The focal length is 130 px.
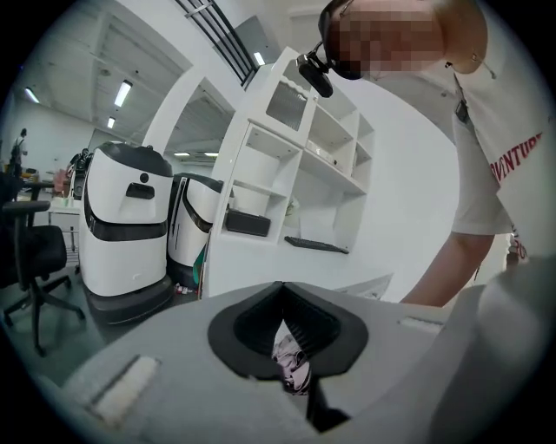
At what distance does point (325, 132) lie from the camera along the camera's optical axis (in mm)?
809

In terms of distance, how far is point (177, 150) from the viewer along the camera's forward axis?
4.123m

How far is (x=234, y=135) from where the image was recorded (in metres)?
1.628

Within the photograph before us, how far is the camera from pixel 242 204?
1480 millimetres

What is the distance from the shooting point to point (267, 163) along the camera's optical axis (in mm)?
1266

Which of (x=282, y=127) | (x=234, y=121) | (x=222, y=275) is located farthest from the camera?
(x=234, y=121)

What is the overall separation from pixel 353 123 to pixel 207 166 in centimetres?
543.9

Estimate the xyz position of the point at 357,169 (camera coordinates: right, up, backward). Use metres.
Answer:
(0.690, 0.441, -1.011)

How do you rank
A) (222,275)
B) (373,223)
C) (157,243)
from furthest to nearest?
1. (373,223)
2. (157,243)
3. (222,275)

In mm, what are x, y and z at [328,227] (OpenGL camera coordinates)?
(441, -73, -1115)

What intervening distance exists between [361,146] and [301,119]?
0.571m

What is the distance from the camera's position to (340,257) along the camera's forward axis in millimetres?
758

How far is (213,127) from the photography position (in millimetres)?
2387

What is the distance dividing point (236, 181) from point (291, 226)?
0.590 metres

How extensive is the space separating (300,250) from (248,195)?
100.0 cm

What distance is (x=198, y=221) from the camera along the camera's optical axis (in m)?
1.019

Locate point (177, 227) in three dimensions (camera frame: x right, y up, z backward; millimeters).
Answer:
(-915, -74, -1012)

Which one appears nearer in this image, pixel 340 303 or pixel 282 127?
pixel 340 303

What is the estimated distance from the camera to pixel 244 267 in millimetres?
324

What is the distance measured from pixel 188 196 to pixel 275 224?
0.892 m

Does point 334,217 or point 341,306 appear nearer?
point 341,306

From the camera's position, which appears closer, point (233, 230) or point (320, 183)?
point (233, 230)

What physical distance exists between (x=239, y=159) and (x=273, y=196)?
28.3 cm
